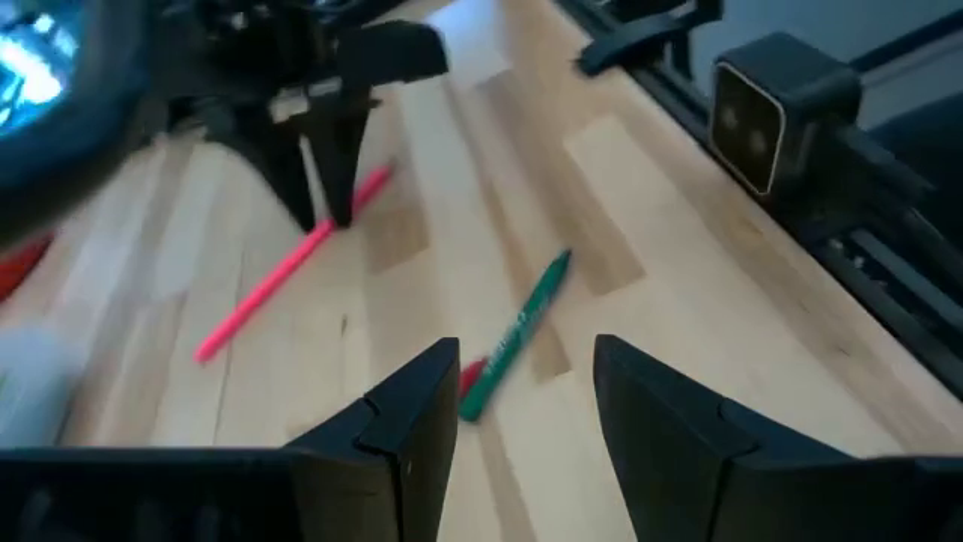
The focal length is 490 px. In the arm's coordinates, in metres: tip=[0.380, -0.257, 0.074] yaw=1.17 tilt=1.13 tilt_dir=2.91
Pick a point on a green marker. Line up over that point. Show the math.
Green marker: at (519, 328)
Going straight down, the gripper lands at: (594, 480)
Gap right in the image ≈ -0.021 m
Gap up in the image ≈ 0.066 m
Image right, in the arm's axes = (cos(yaw), sin(yaw)) = (cos(1.17), sin(1.17)) = (0.390, 0.921)
Image up, in the arm's axes = (-sin(yaw), cos(yaw)) = (-0.921, 0.390)
Move = gap right · image right + gap up · image up = -0.021 · (0.390, 0.921) + 0.066 · (-0.921, 0.390) = (-0.069, 0.006) m
Target = tip + move = (0.380, -0.257) + (-0.069, 0.006) = (0.311, -0.251) m
Distance to move = √((-0.069)² + 0.006²) = 0.069 m
Lined up before moving (within 0.02 m)? 0.069 ≥ 0.02, so no
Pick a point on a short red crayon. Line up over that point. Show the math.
Short red crayon: at (473, 374)
Going straight down, the gripper lands at: (594, 480)
Gap right in the image ≈ -0.043 m
Gap up in the image ≈ 0.049 m
Image right, in the arm's axes = (cos(yaw), sin(yaw)) = (cos(1.17), sin(1.17)) = (0.390, 0.921)
Image up, in the arm's axes = (-sin(yaw), cos(yaw)) = (-0.921, 0.390)
Move = gap right · image right + gap up · image up = -0.043 · (0.390, 0.921) + 0.049 · (-0.921, 0.390) = (-0.062, -0.020) m
Target = tip + move = (0.380, -0.257) + (-0.062, -0.020) = (0.318, -0.277) m
Distance to move = √((-0.062)² + (-0.020)²) = 0.065 m
Lined up before moving (within 0.02 m)? 0.065 ≥ 0.02, so no
